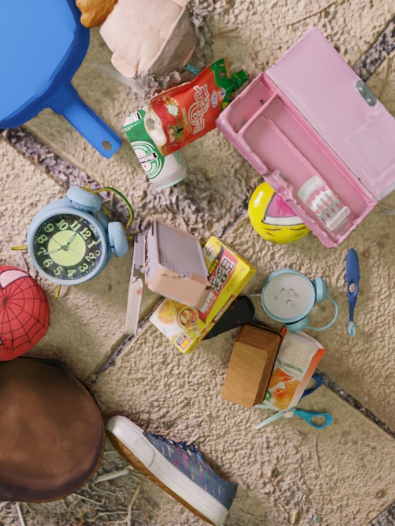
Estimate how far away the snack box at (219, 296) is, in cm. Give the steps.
Edges: (239, 254), (172, 344)
True span ~ 15.4 cm
Apparent span = sqrt((239 - 172)**2 + (344 - 254)**2) = 112 px
Focal length ~ 740 px
Distance from the camera = focal length * true span / apparent span = 740 * 15.4 / 112 = 101.8 cm
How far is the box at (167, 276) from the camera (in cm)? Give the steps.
Edges: (195, 237), (126, 332)
True span ~ 14.7 cm
Apparent span = sqrt((195 - 126)**2 + (332 - 237)**2) = 117 px
Distance from the camera = focal length * true span / apparent span = 740 * 14.7 / 117 = 93.0 cm
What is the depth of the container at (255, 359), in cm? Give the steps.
Edges: (262, 325), (238, 404)
True span ~ 11.7 cm
Apparent span = sqrt((262 - 238)**2 + (404 - 325)**2) = 83 px
Distance from the camera = focal length * true span / apparent span = 740 * 11.7 / 83 = 104.3 cm
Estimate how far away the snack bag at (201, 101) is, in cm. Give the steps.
Edges: (148, 134), (247, 74)
True span ~ 14.5 cm
Apparent span = sqrt((247 - 148)**2 + (134 - 74)**2) = 116 px
Distance from the camera = focal length * true span / apparent span = 740 * 14.5 / 116 = 92.5 cm
